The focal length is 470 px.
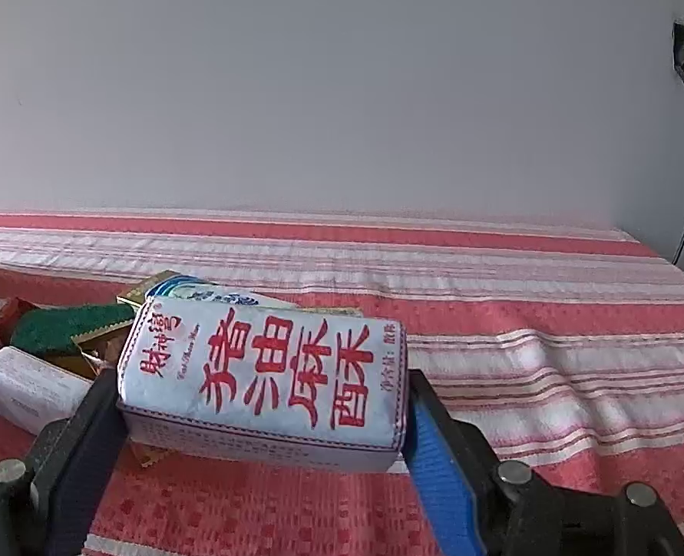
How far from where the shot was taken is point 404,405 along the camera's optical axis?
100 mm

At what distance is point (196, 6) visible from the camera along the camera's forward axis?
438 millimetres

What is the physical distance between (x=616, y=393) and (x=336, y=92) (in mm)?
405

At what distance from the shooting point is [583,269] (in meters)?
0.414

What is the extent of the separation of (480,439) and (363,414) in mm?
26

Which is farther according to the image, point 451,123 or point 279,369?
point 451,123

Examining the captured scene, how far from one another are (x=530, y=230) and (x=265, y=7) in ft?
1.264

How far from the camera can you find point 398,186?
0.537 meters

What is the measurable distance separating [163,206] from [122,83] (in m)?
0.157

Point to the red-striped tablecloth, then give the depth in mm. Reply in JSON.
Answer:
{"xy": [561, 339], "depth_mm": 296}

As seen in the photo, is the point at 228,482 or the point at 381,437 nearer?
the point at 381,437

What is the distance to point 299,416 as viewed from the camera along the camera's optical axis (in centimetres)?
9.6

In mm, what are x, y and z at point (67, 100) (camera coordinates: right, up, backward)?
(-324, 214, -468)

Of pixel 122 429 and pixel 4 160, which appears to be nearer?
pixel 122 429

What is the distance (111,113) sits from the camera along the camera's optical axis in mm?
480

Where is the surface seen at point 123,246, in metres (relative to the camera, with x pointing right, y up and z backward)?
(-0.203, 0.028, -0.409)

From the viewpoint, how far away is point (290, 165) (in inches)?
20.47

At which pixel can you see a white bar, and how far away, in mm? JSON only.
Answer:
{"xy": [31, 388], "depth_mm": 161}

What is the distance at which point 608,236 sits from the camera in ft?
1.695
